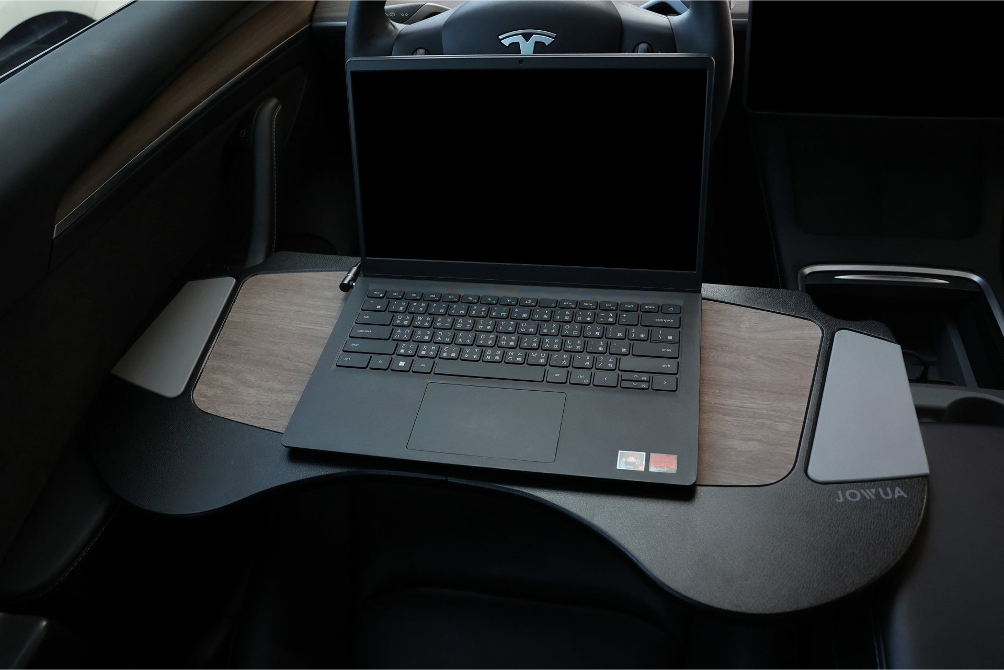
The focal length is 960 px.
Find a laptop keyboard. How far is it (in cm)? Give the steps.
Location: (519, 338)
Edge pixels: (351, 331), (679, 347)
Size in the image = √((679 − 351)² + (347 − 331)²) = 328 px
Actual size ≈ 27.5 cm
Distance from the camera = focal length × actual size / size in the image = 960 × 27.5 / 328 = 80.5 cm
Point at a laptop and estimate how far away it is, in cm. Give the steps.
Location: (523, 268)
Edge pixels: (472, 464), (577, 57)
Size in the image = √((577 − 472)² + (464 − 57)²) = 420 px
Actual size ≈ 35.4 cm
Distance from the camera = focal length × actual size / size in the image = 960 × 35.4 / 420 = 80.9 cm
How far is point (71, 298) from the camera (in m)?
0.810
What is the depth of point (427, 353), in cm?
79.1
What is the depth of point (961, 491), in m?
0.716
